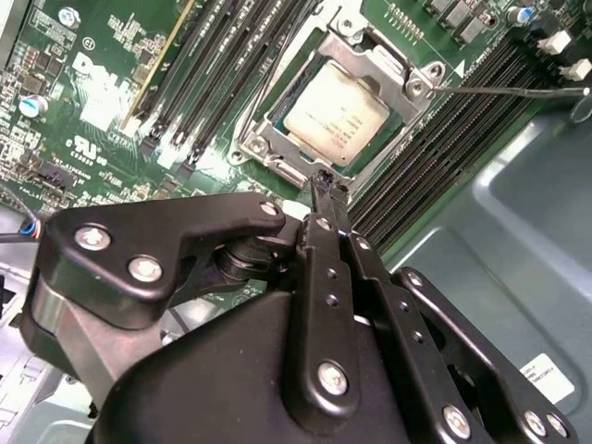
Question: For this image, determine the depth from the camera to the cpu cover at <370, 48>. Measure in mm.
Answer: Somewhere near 173 mm.

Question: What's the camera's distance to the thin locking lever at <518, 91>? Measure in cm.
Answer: The thin locking lever at <518, 91> sits about 13.8 cm away.

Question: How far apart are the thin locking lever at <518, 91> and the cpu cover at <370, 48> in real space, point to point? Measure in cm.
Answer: Somewhere around 6.9 cm.

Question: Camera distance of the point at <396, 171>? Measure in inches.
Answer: Roughly 8.1 in from the viewpoint.

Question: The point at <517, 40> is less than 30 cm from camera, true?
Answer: yes

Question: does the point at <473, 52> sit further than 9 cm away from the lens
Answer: yes

